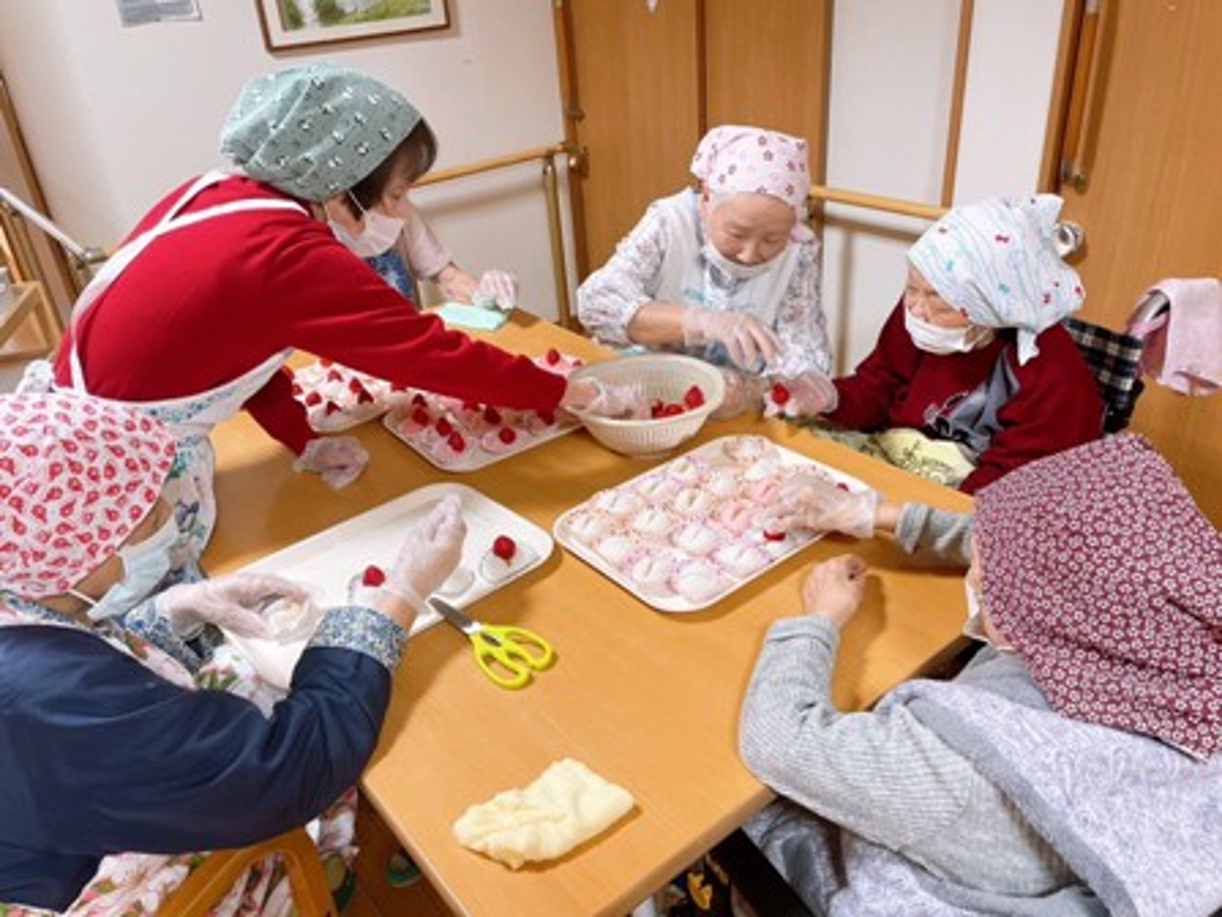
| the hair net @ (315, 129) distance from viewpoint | 1.56 m. |
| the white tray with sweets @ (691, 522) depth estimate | 1.49 m. |
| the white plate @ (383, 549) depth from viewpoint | 1.50 m. |
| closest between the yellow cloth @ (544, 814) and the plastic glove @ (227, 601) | The yellow cloth. |
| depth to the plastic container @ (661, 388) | 1.80 m. |
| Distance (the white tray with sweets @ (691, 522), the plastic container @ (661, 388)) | 0.36 m. |
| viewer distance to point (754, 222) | 1.88 m. |
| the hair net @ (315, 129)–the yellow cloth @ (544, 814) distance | 0.93 m. |
